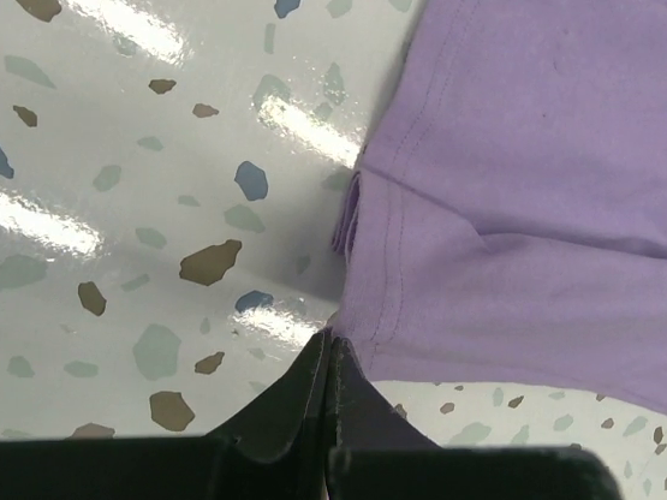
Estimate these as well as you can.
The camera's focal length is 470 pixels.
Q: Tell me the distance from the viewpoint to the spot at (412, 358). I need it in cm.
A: 22 cm
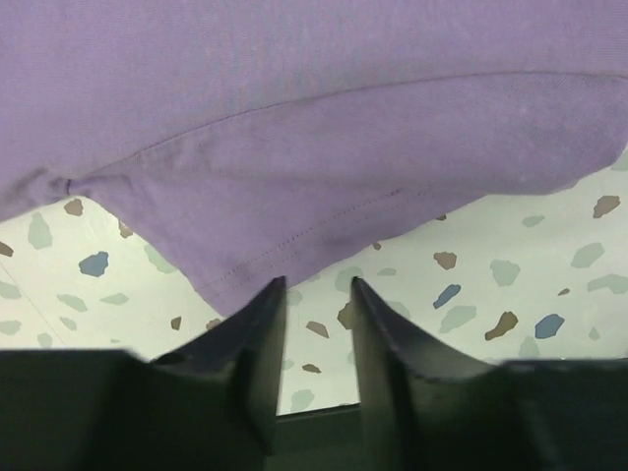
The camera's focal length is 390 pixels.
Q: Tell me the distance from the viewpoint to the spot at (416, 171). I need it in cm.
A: 14 cm
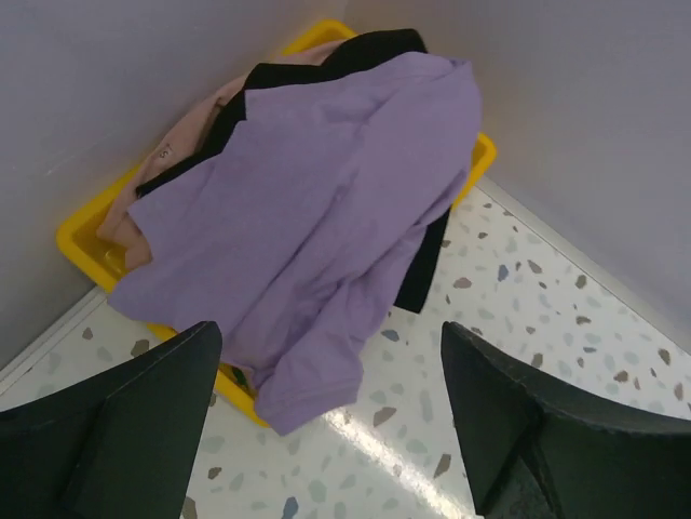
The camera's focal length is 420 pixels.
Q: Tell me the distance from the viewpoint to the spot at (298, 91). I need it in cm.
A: 34 cm
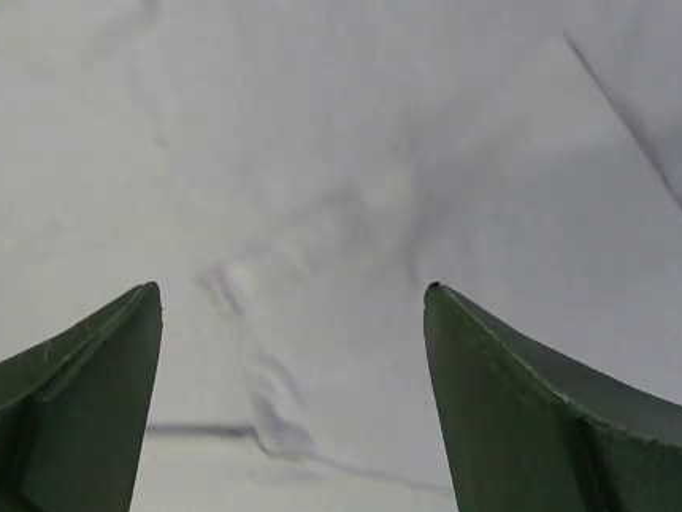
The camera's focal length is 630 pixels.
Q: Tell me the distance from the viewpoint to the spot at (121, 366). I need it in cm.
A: 11 cm
